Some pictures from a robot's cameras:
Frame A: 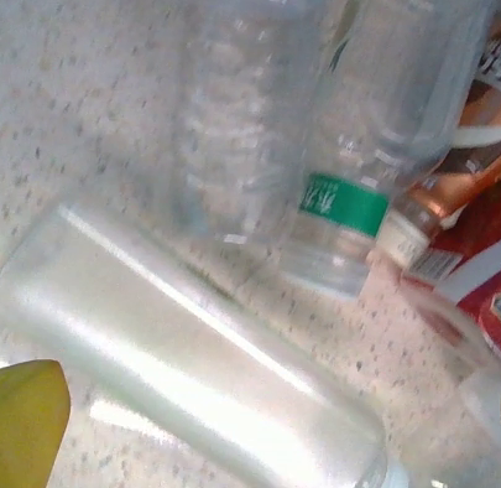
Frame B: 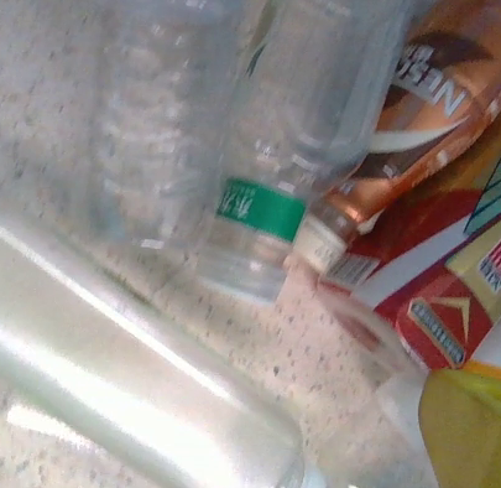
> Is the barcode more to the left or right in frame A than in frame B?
right
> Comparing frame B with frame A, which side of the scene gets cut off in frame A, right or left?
right
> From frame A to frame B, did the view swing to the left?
no
